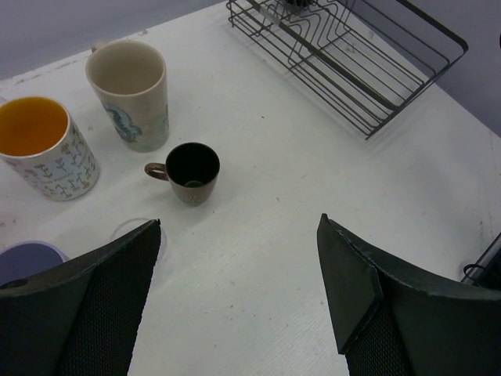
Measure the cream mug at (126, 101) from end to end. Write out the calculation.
True size ≈ 14.3 cm
Endpoints: (124, 40), (129, 147)
Apparent size = √((129 − 124)² + (147 − 40)²) = 107 px
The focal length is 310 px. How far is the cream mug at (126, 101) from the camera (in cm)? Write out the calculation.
Distance = focal length × true size / apparent size = 310 × 14.3 / 107 = 41.4 cm
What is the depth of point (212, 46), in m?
0.596
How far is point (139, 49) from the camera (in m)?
0.387
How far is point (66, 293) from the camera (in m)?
0.077
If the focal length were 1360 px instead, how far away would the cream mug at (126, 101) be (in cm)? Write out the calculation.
Distance = focal length × true size / apparent size = 1360 × 14.3 / 107 = 181.8 cm
